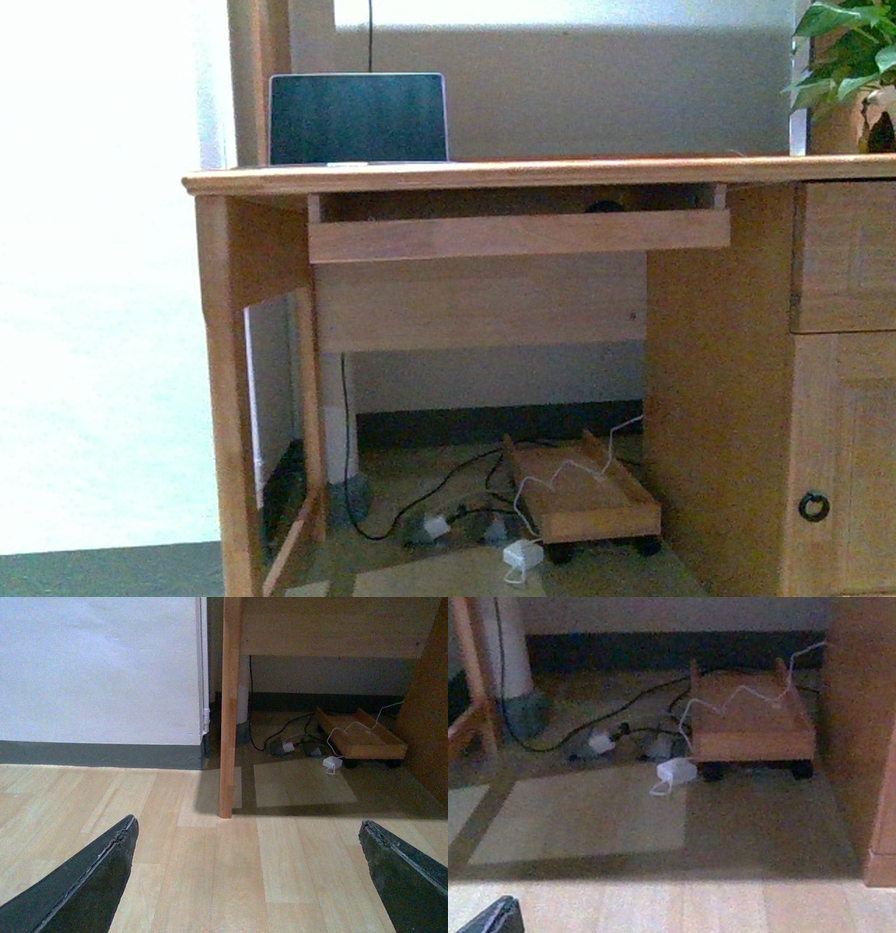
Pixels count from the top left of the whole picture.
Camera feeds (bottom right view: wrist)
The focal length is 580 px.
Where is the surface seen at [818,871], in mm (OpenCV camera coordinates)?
(247, 180, 953)

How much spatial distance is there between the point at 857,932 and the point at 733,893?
0.202m

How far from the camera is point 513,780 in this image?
1267 mm

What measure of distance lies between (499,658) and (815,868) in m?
0.852

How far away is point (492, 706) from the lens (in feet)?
4.425

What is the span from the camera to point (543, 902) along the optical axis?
3.017 feet

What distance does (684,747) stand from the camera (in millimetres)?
1381

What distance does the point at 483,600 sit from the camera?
1.278 m

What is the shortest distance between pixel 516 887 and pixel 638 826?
0.252m

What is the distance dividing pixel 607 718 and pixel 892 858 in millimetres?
870

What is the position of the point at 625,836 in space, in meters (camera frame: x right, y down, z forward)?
(-0.084, 0.133, 1.067)

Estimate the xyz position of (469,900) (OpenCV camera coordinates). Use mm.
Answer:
(-323, 217, 930)

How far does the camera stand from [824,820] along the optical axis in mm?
1085

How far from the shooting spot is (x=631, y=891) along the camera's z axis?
0.932 m

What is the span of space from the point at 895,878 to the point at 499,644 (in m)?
0.971

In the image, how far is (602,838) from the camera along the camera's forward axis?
106.5 centimetres

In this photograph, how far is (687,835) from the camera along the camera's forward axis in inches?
41.90
